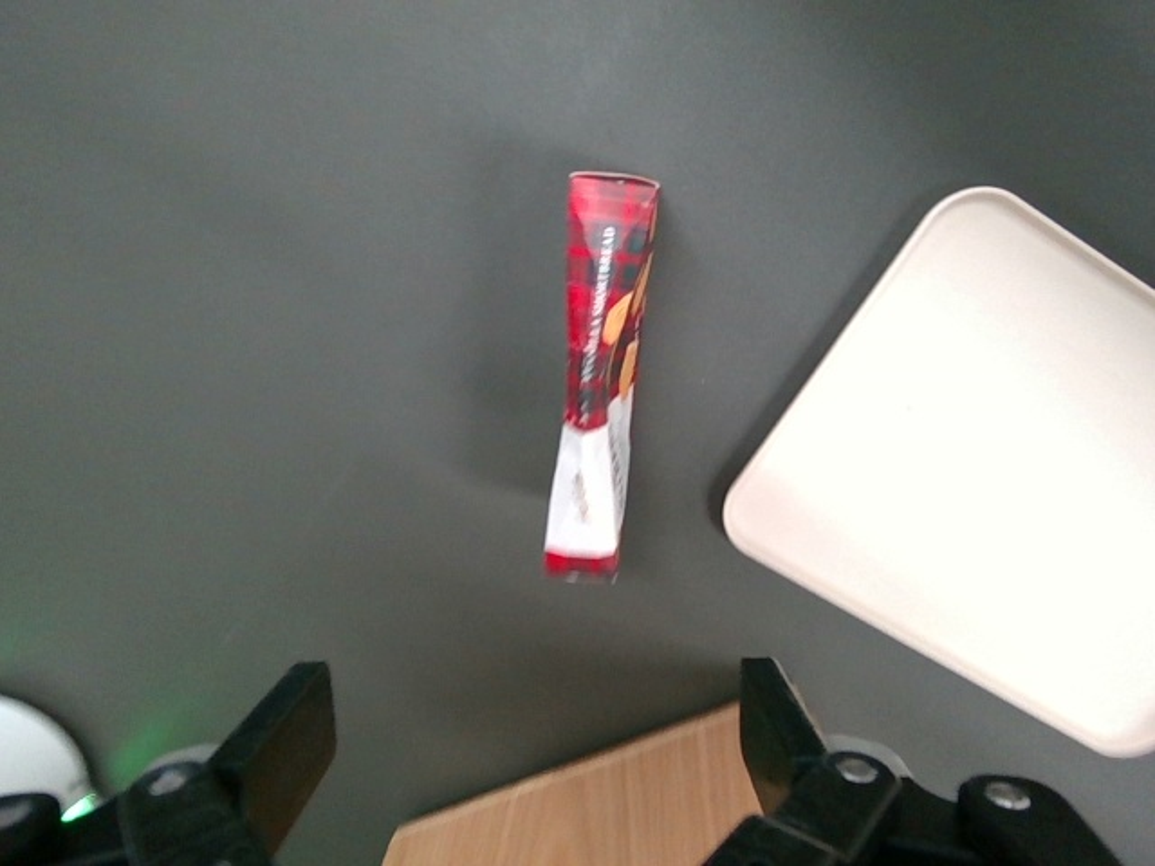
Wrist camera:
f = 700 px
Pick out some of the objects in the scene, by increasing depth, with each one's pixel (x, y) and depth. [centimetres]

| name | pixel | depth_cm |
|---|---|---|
| red shortbread packet | [610, 215] | 32.0 |
| white plastic tray | [968, 471] | 45.9 |
| wooden board | [672, 794] | 47.5 |

